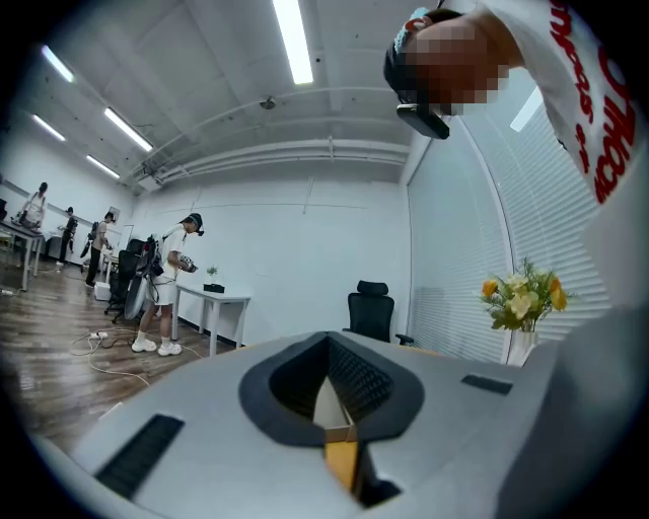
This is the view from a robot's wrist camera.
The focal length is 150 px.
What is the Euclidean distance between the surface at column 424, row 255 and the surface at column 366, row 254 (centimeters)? Around 72.0 centimeters
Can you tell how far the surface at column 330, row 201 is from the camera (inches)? Around 83.0 inches
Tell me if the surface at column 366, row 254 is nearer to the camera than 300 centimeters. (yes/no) Yes
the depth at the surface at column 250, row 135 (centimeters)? Around 236.1 centimeters
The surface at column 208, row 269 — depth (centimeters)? Around 187.6 centimeters
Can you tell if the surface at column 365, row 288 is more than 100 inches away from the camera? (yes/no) No
